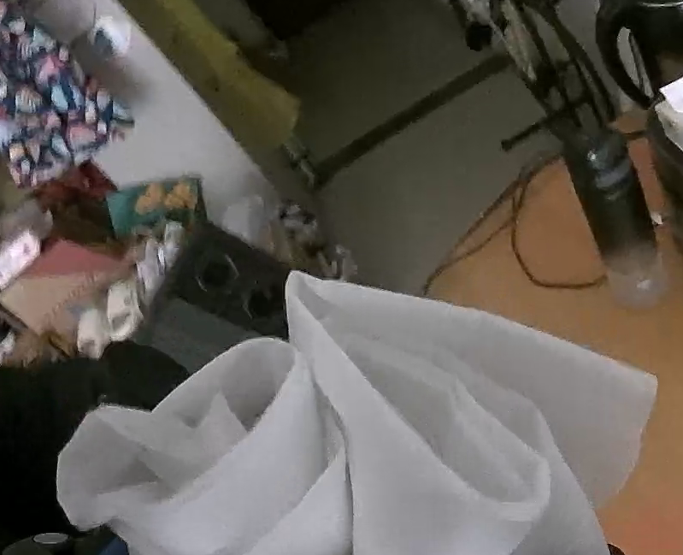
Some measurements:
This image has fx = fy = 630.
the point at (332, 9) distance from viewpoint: 15 ft
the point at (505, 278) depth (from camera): 3 ft
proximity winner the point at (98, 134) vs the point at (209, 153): the point at (98, 134)
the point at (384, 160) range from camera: 9 ft
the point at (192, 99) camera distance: 6 ft
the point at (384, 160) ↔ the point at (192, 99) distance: 4 ft
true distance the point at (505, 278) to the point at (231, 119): 5 ft
